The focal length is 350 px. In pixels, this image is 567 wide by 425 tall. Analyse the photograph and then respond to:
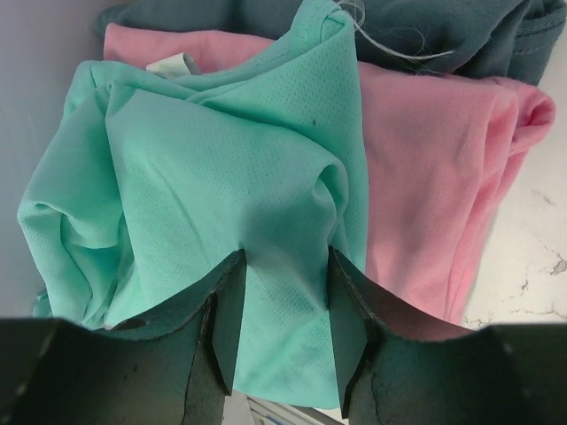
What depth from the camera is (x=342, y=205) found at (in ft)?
0.421

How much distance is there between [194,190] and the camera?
0.140m

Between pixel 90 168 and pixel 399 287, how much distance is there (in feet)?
0.487

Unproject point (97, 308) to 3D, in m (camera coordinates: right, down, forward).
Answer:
(-0.123, 0.061, 0.222)

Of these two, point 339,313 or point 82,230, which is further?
point 82,230

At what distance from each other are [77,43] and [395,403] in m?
0.257

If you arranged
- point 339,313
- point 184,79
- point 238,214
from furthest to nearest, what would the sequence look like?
point 184,79
point 238,214
point 339,313

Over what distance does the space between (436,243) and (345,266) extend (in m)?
0.048

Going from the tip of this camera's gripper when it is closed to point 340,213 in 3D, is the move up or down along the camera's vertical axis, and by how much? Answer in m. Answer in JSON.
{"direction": "up", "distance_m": 0.019}

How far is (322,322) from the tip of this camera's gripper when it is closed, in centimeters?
3.5

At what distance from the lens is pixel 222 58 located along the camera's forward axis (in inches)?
6.54

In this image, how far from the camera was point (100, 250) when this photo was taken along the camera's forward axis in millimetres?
195

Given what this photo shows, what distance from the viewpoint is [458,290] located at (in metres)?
0.168

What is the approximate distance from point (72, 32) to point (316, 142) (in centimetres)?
18.9

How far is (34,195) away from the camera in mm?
139

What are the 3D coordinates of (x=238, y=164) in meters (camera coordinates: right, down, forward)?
(-0.018, -0.018, 0.126)

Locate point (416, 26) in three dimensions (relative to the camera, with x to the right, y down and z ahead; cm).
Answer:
(4.3, -6.3, 11.6)

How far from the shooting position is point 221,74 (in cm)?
14.6

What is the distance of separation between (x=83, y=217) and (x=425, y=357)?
6.09 inches

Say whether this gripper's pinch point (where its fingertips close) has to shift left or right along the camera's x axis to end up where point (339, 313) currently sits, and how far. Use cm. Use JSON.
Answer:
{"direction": "right", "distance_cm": 1.8}

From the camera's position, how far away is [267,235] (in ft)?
0.426

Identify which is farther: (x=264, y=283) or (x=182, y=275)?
(x=182, y=275)

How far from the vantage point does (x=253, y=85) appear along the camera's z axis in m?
0.125

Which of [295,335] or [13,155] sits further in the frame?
[13,155]

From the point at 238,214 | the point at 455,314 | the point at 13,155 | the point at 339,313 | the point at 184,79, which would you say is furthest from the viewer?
the point at 13,155

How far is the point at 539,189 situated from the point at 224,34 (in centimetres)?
16.9

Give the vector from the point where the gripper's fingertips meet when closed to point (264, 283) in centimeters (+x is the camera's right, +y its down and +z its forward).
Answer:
(-0.8, 1.1, -0.4)
